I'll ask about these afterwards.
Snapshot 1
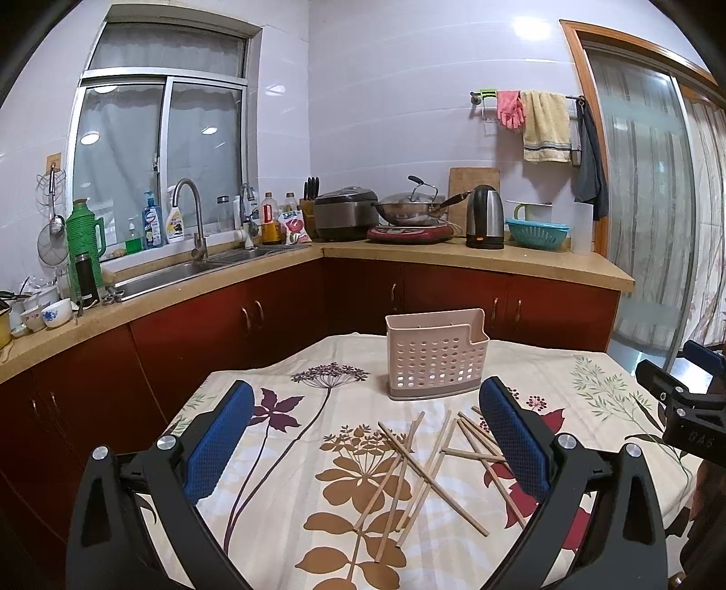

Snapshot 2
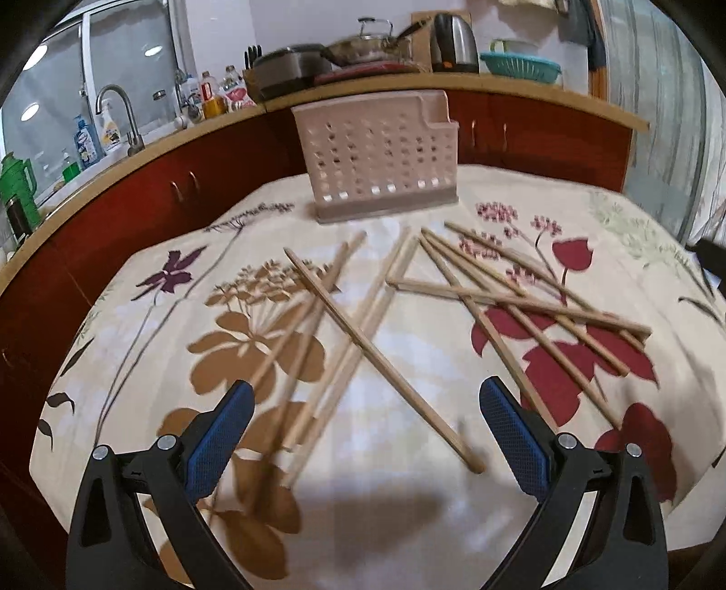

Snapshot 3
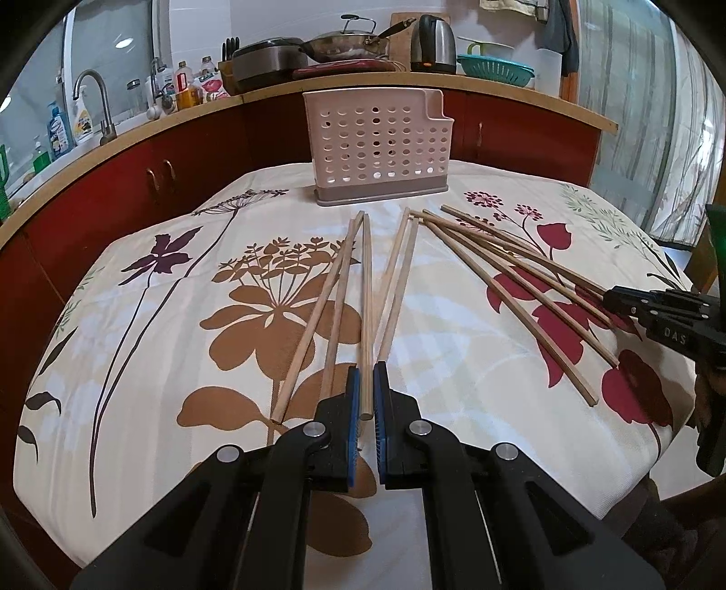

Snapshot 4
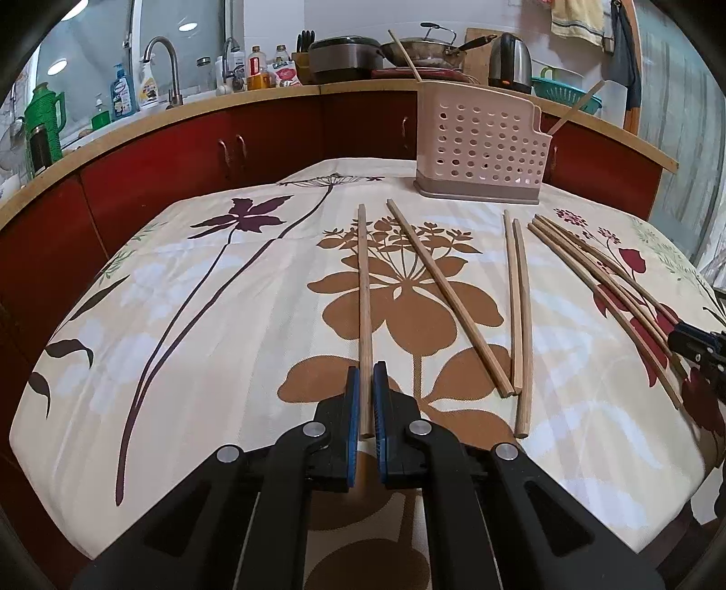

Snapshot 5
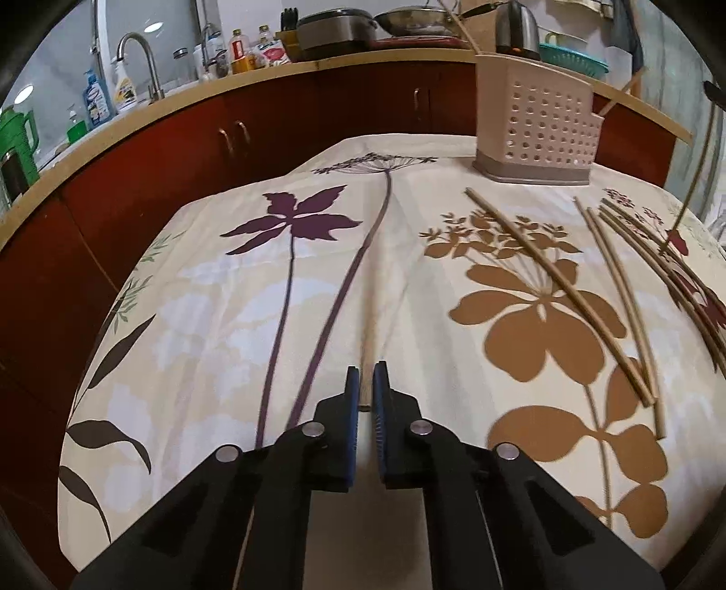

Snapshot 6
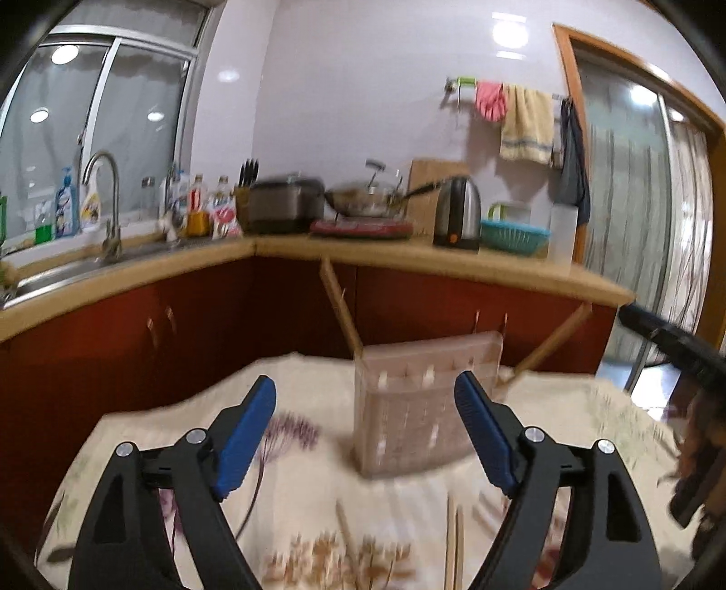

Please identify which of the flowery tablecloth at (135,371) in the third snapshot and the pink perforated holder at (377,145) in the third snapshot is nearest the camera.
The flowery tablecloth is closest.
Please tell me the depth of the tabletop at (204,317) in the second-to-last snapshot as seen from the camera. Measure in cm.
I'd estimate 17.2 cm.
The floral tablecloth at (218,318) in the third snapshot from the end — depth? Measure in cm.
17.1 cm, roughly.
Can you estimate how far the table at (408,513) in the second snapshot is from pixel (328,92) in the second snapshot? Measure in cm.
89.0 cm
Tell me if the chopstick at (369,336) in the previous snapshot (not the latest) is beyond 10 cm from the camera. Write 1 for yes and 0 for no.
1
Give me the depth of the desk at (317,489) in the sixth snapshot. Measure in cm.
Roughly 26.1 cm from the viewpoint.
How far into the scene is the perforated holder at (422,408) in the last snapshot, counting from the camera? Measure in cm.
About 24.5 cm from the camera.
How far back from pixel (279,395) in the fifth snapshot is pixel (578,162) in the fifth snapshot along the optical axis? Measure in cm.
11.4 cm, approximately.
